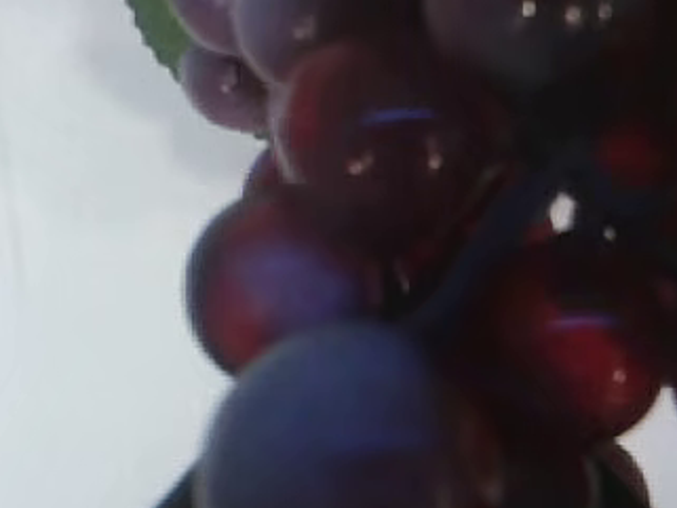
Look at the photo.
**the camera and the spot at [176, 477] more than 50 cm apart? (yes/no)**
No

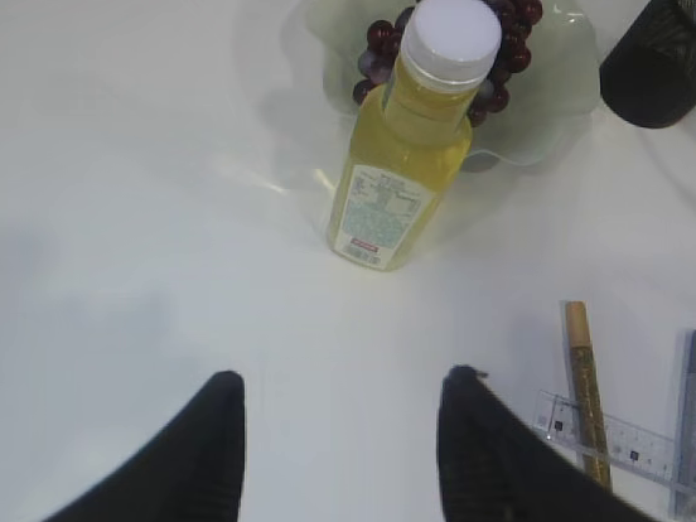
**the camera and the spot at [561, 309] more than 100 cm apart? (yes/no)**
No

